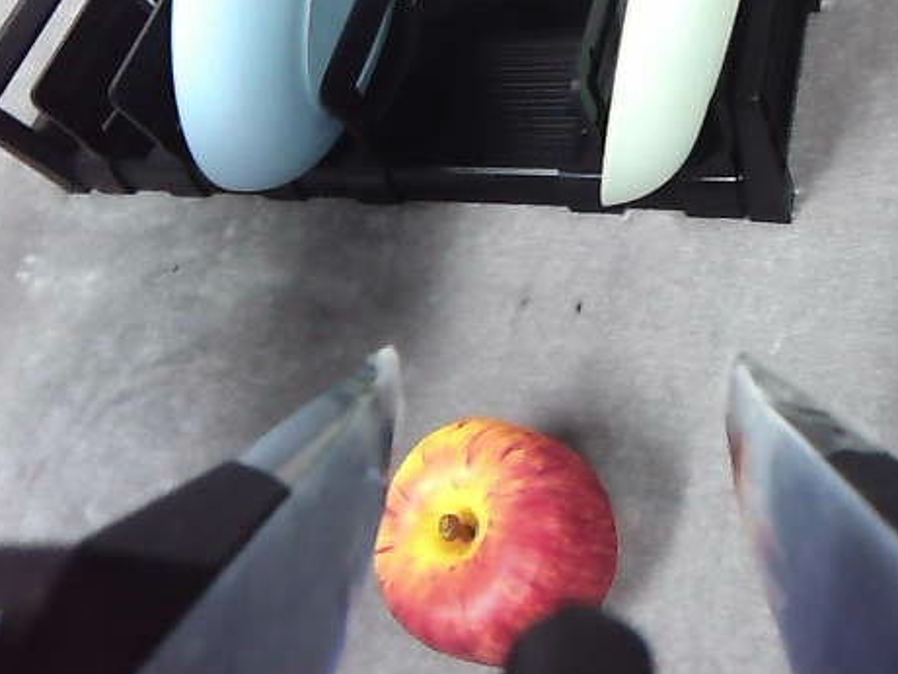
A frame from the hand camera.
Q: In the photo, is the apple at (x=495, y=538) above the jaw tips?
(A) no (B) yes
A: (A)
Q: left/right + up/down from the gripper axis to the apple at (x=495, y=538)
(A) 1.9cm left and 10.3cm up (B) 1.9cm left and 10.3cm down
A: (B)
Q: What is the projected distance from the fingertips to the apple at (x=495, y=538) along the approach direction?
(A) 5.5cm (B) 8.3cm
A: (B)
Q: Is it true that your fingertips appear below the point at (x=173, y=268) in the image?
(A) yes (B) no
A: (A)
